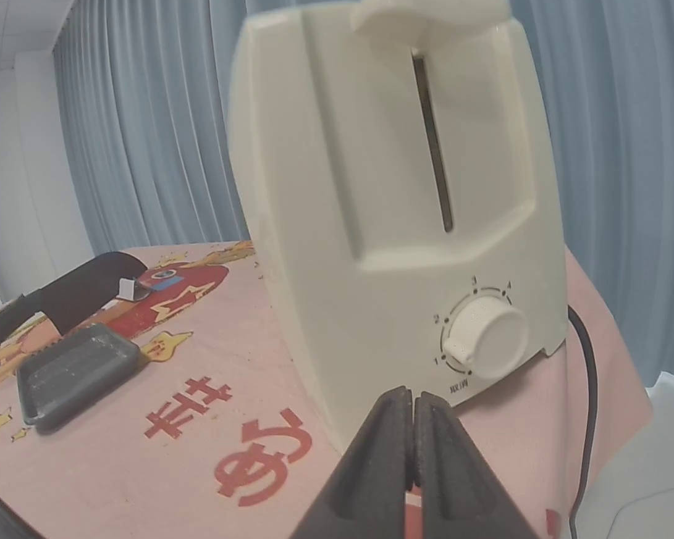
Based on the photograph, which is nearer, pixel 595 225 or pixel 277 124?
pixel 277 124

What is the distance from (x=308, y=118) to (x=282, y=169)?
0.02 m

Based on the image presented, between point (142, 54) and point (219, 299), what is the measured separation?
191.5 centimetres

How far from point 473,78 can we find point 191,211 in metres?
1.76

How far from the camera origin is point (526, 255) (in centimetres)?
11.4

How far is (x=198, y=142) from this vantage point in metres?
1.39

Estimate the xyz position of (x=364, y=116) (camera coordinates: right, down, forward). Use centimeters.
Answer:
(0.7, -4.7, 9.1)

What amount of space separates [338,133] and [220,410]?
156 millimetres

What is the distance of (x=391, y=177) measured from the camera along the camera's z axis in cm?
9.8

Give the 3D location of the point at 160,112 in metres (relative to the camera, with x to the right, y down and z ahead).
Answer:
(-0.966, -0.779, 1.516)

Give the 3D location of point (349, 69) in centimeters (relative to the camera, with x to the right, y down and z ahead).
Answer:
(0.1, -6.0, 8.7)

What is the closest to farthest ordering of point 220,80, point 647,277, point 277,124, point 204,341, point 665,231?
point 277,124 < point 204,341 < point 665,231 < point 647,277 < point 220,80

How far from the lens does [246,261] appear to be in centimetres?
45.3

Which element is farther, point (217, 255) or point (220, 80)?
point (220, 80)

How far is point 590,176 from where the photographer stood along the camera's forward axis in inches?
24.84

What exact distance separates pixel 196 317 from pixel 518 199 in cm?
29.7

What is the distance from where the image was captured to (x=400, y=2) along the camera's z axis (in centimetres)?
7.7

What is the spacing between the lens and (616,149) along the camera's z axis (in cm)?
57.4

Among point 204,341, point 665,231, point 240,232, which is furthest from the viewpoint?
point 240,232

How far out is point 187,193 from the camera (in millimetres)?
1601

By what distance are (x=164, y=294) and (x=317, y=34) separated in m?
0.41

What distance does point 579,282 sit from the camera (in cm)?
25.7

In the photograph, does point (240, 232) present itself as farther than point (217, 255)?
Yes
